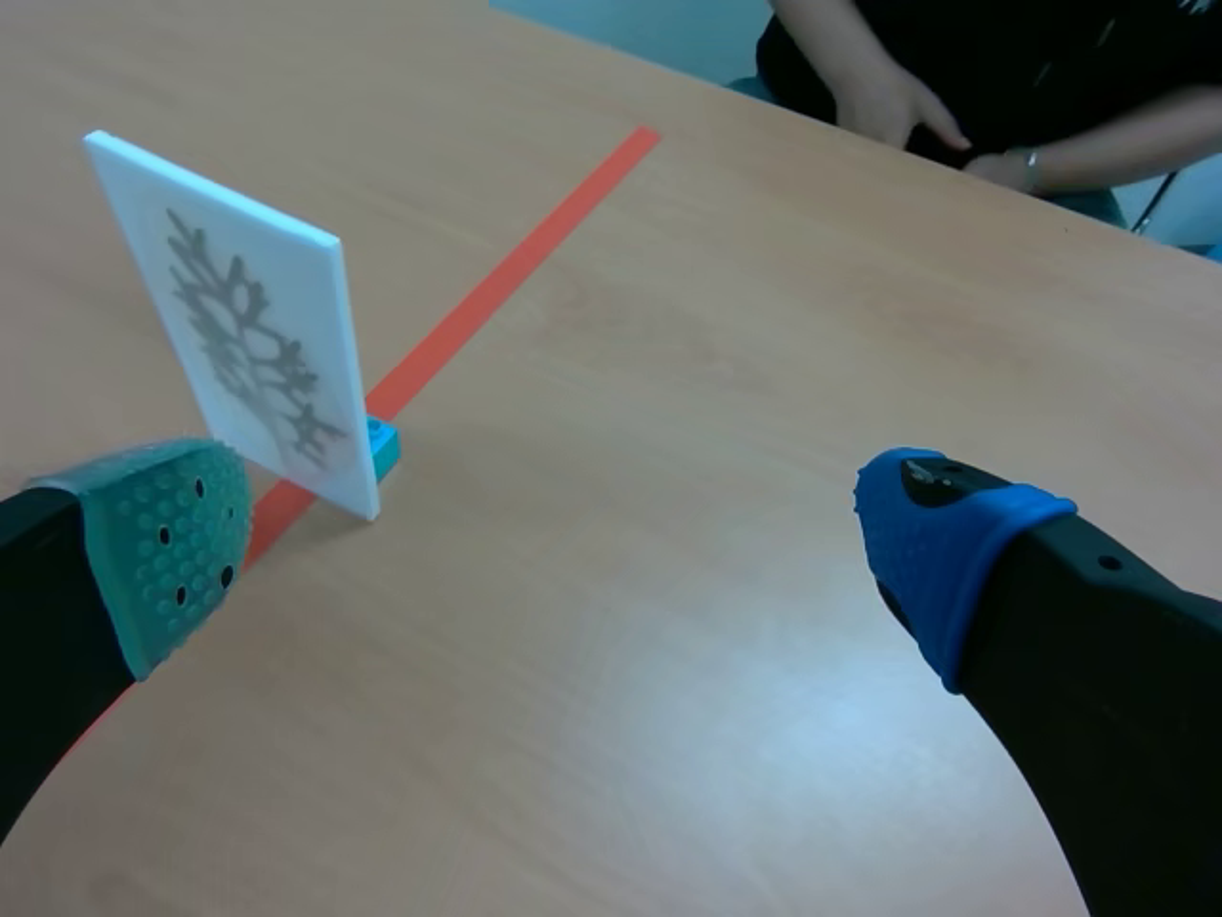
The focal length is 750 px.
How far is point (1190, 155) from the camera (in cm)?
63.6
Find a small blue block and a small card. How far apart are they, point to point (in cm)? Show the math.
Small blue block: at (384, 438), depth ≈ 34.0 cm
Small card: at (249, 287), depth ≈ 24.9 cm
Offset in the image plane ≈ 5.2 cm
Depth offset = 34.0 − 24.9 = 9.1 cm
Total distance = √(offset in the image plane² + depth offset²) = √(5.2² + 9.1²) = 10.5 cm
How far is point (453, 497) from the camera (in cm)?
34.8
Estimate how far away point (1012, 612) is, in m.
0.084
